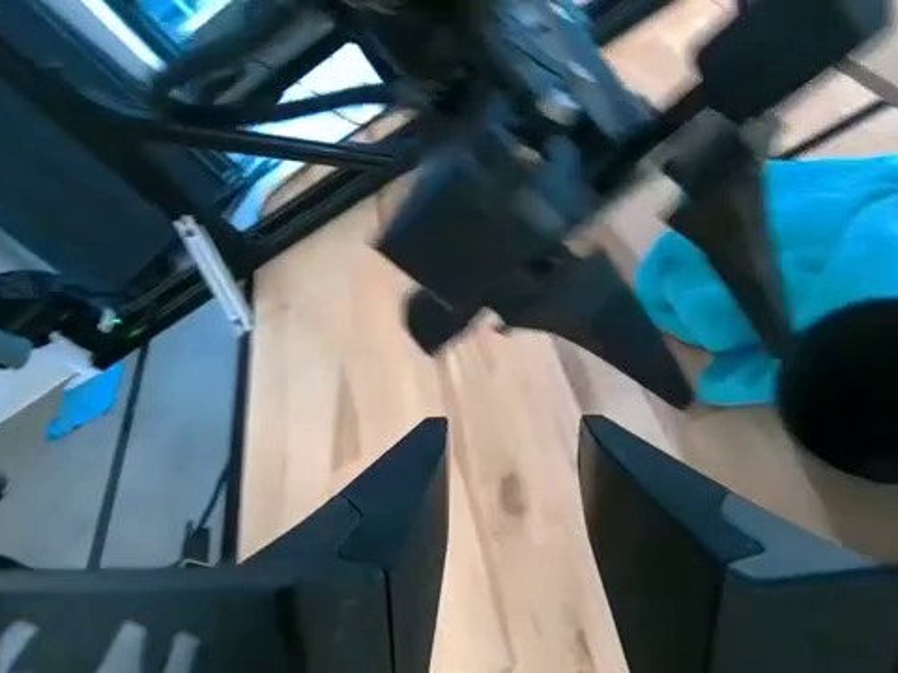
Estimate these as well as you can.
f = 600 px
Input: I need the distance between the fingertips and the black cup near column 893, row 404. Report lengths in m. No need to be exact.
Output: About 0.23 m.
